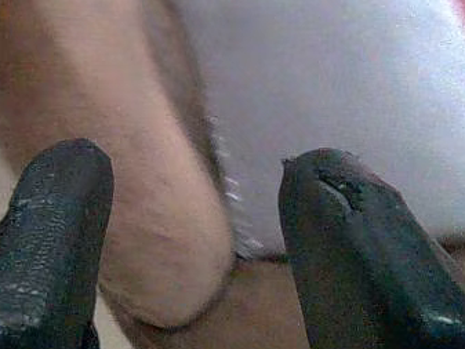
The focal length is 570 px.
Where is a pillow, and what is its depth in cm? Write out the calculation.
Pixel: (318, 3)
Endpoints: (208, 111), (457, 2)
Span in pixels = √((457 - 208)² + (111 - 2)²) = 272 px
Actual span ≈ 22.1 cm
Depth = focal length × actual span / span in pixels = 570 × 22.1 / 272 = 46.3 cm
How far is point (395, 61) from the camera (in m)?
0.425
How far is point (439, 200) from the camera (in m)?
0.429
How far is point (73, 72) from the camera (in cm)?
47.3
